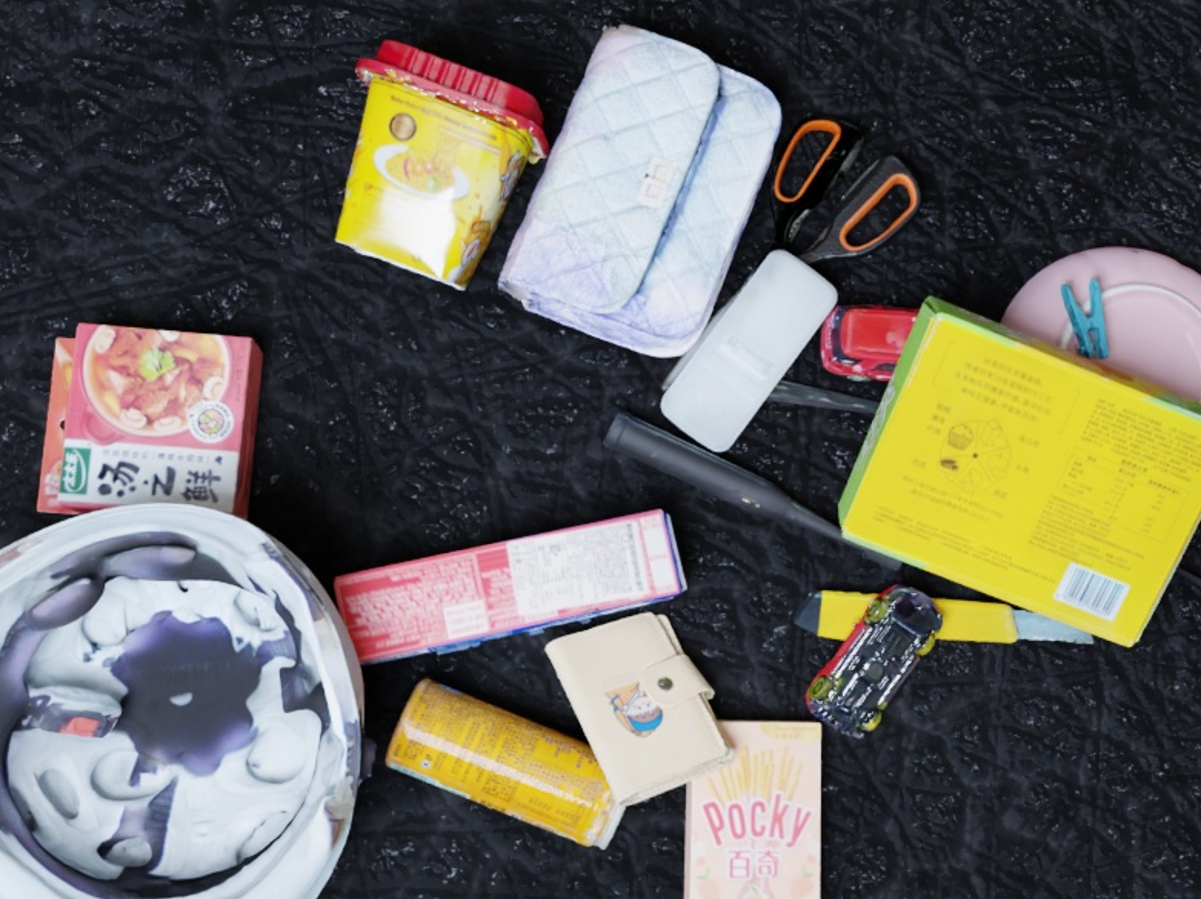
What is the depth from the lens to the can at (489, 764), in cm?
86.8
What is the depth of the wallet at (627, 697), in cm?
87.7
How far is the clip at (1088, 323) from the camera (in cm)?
93.6
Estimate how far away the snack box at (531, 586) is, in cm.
88.1
